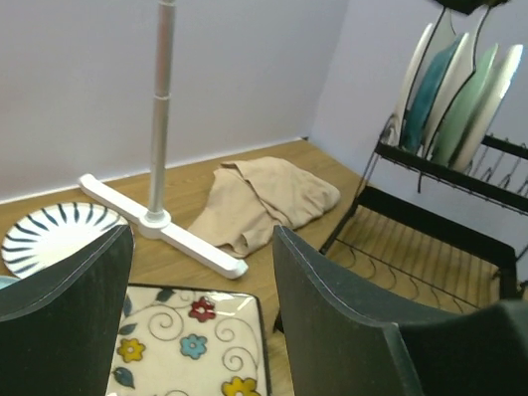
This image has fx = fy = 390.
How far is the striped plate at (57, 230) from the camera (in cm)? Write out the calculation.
Physical size ≈ 18.8 cm
Edge pixels: (2, 258), (105, 206)
Apparent size = √((105 - 2)² + (258 - 206)²) = 115 px
Distance from the camera = focal length · physical size / apparent size = 390 · 18.8 / 115 = 63.8 cm
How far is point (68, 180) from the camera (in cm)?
77.0
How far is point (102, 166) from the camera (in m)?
0.798
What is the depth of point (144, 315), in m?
0.537
